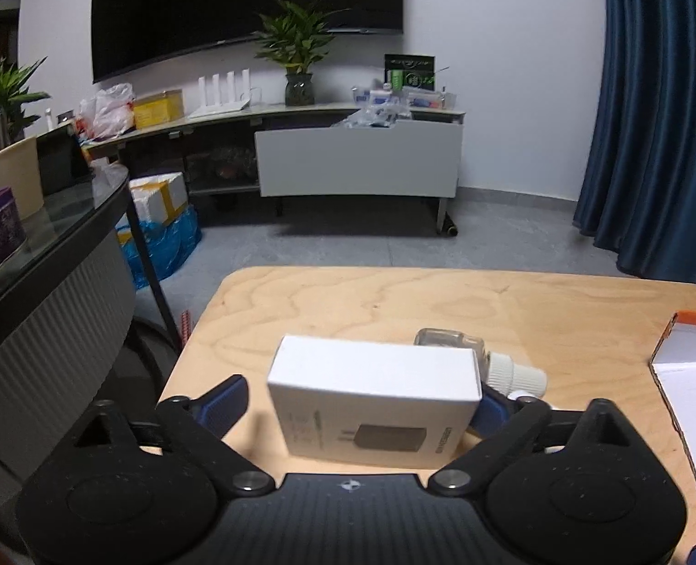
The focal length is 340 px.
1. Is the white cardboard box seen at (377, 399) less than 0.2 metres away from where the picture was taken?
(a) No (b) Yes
(b) Yes
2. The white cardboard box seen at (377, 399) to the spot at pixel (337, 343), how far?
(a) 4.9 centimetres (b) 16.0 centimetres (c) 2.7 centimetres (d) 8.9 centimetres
(c) 2.7 centimetres
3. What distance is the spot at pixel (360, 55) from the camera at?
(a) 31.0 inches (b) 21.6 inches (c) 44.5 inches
(c) 44.5 inches
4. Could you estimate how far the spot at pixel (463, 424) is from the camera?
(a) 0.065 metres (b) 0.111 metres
(b) 0.111 metres
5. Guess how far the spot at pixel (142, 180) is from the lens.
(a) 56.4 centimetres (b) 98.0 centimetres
(b) 98.0 centimetres
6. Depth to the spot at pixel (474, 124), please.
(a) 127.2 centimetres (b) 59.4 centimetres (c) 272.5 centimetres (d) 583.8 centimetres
(a) 127.2 centimetres
